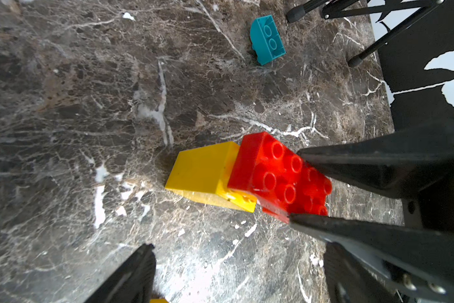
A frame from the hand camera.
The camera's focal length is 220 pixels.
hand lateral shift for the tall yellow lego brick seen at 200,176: 2.4 centimeters to the left
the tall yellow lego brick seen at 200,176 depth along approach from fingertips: 5.2 centimeters
